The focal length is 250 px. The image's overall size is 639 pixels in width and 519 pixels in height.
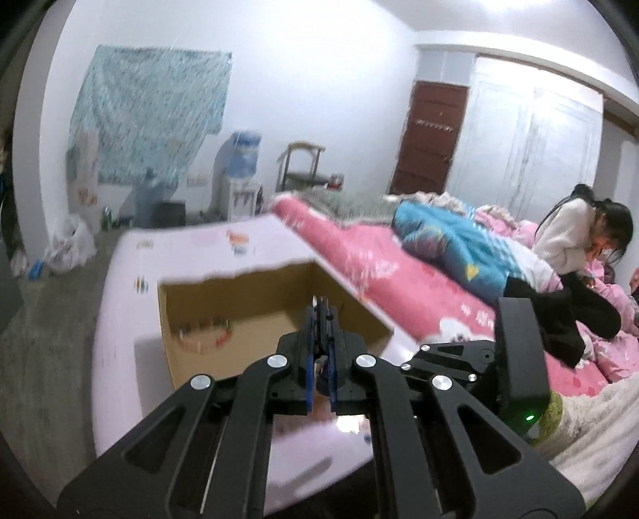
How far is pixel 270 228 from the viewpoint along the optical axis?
0.824 metres

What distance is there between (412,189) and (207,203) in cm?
249.2

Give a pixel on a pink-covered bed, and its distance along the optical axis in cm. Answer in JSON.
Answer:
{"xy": [359, 248], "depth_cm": 75.9}

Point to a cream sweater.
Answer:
(566, 231)

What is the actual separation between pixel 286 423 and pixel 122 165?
2.099 meters

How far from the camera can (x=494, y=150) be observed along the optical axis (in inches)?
80.63

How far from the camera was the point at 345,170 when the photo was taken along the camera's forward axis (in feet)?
9.030

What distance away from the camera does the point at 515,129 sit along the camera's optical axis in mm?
1777

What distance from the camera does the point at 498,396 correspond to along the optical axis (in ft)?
0.281

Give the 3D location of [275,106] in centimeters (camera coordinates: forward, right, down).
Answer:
(192.7, -41.4, -133.9)

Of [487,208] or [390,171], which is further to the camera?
[390,171]

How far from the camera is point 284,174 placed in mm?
2311

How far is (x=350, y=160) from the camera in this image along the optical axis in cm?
272.7

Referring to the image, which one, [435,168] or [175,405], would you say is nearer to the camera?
[175,405]

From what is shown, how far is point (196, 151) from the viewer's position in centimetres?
172.6

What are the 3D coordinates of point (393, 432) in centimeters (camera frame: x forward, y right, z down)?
(4.5, 1.7, 4.3)

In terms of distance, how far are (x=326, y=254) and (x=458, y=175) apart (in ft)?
8.376

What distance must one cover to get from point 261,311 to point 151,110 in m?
1.903

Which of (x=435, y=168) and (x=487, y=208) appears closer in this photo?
(x=487, y=208)
